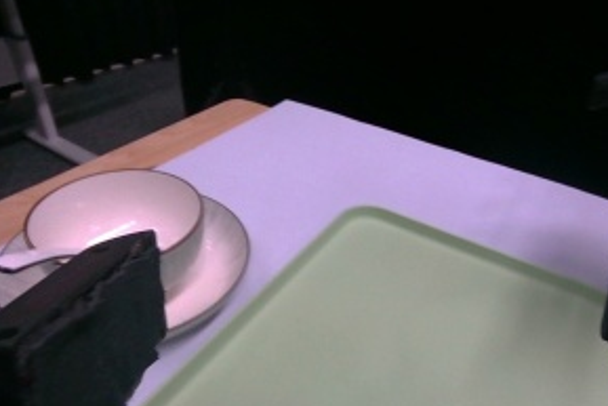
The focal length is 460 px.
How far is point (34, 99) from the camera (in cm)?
161.1
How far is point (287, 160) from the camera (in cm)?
54.3
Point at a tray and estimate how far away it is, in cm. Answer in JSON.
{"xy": [413, 367], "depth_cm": 32.2}
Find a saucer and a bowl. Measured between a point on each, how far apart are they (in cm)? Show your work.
Saucer: at (194, 306), depth ≈ 33.7 cm
Bowl: at (112, 205), depth ≈ 35.1 cm
Difference in the image plane ≈ 10.2 cm
Depth difference = 35.1 - 33.7 = 1.4 cm
Distance = sqrt(difference in the image plane^2 + depth difference^2) = sqrt(10.2^2 + 1.4^2) = 10.3 cm
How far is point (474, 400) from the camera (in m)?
0.305
